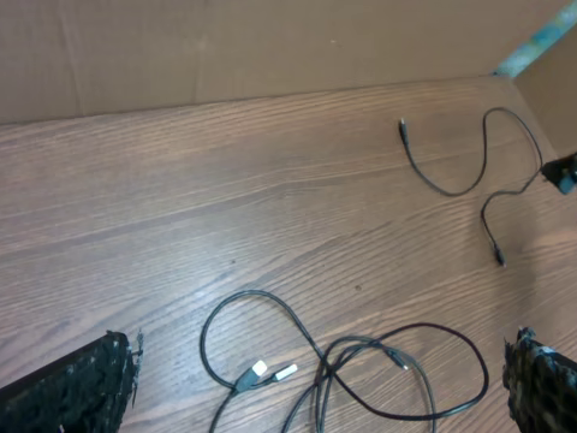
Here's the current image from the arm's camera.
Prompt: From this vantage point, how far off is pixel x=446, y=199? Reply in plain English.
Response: 0.667m or so.

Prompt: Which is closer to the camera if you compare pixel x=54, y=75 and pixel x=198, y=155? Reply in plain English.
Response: The nearer one is pixel x=54, y=75.

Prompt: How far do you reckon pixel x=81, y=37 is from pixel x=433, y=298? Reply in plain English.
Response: I'd say 0.563m.

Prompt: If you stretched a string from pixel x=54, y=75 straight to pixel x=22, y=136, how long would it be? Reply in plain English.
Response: Straight line: 0.095m.

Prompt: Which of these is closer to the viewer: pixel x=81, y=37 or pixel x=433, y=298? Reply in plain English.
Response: That would be pixel x=81, y=37.

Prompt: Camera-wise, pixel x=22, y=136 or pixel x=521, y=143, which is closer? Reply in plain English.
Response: Pixel x=22, y=136 is nearer the lens.

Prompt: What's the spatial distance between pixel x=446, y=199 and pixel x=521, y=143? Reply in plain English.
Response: ~0.278m

